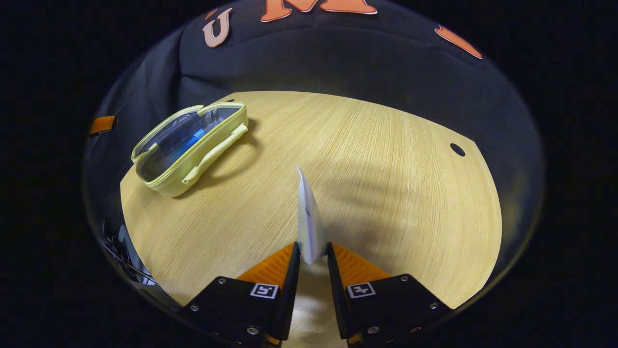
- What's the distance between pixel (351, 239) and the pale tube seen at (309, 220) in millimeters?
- 93 mm or so.
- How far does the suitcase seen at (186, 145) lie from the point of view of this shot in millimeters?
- The depth is 282 mm.
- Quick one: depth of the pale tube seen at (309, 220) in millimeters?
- Its depth is about 120 mm.
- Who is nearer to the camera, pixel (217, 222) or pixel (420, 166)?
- Should be pixel (217, 222).
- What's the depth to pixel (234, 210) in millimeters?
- I'd say 213 mm.
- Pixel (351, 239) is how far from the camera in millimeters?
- The camera is 178 mm from pixel (351, 239).
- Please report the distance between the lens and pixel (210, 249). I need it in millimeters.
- Looks like 171 mm.
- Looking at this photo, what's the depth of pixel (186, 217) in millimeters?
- I'd say 205 mm.
